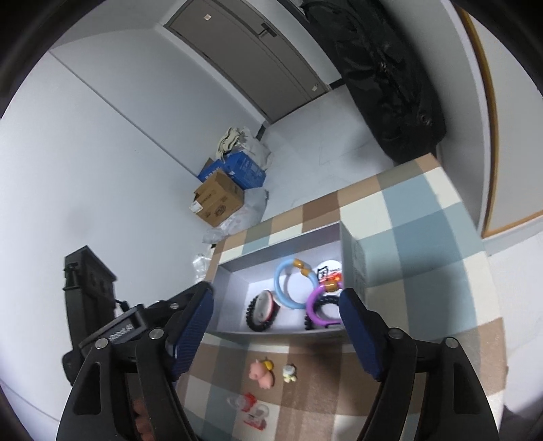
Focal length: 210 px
I'd like to know how much farther the spot at x=229, y=111 is than the spot at x=132, y=250 from where the camera is. Use inches.

40.1 inches

Please tell me the depth of the spot at x=215, y=132 as seen from the camera. Use inches.

64.3 inches

Which is farther out, the spot at x=276, y=352 or the spot at x=115, y=194?

the spot at x=115, y=194

Tell me how far into the scene the spot at x=255, y=139 sits, measured from the camera. Use inches.

61.5 inches

What is the distance between the spot at x=229, y=111 and the spot at x=157, y=333, measured point to point, in inches?

91.6 inches

How much distance lies between the spot at x=115, y=194 and the spot at x=255, y=139, point to point, in inches?

44.7 inches

distance camera the spot at x=157, y=333
Use inches.

2.7 inches

